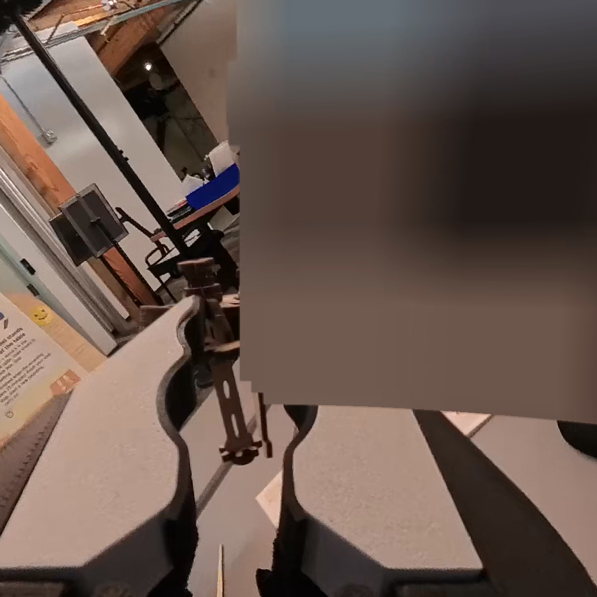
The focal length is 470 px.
(1) What's the depth of point (x=275, y=429) in this frame? Answer in centimeters. Leave out the unit.
Solution: 61.3
(2) What's the depth of point (x=366, y=482) in this frame? Answer in centimeters. Leave out the unit.
Solution: 7.4
(3) What's the depth of point (x=150, y=525) in this frame? Answer in centimeters. Leave out the unit.
Solution: 6.4
(4) What's the depth of point (x=224, y=452) in this frame? Answer in centimeters. Leave out the unit.
Solution: 15.3
(5) What's the depth of point (x=173, y=495) in this frame? Answer in centimeters. Leave out the unit.
Solution: 6.9
(6) What's the depth of point (x=35, y=272) in this frame? Answer in centimeters. Leave out the unit.
Solution: 390.0
(7) How far would I have to move to get from point (x=233, y=402) to point (x=35, y=272) in a straight line? Answer in centimeters. Leave out the unit.
Solution: 442.8
(8) Where along the depth axis is point (x=233, y=402), counting from the camera? Answer in centimeters. Leave out the unit.
Solution: 14.9
